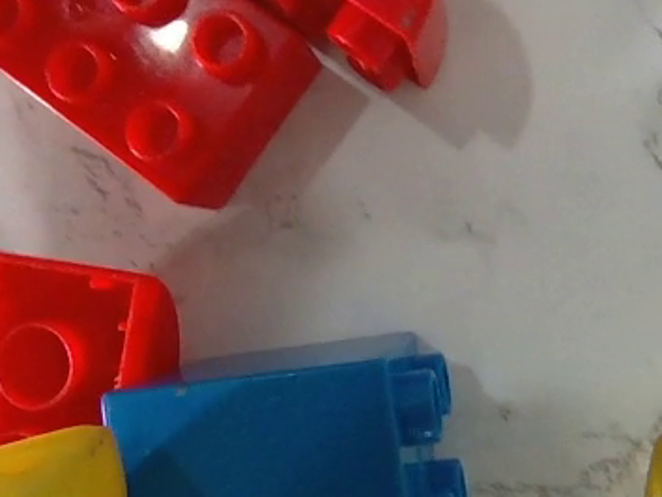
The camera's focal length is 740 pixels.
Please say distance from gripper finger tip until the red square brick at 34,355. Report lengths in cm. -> 5 cm
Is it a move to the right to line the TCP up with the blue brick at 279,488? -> no
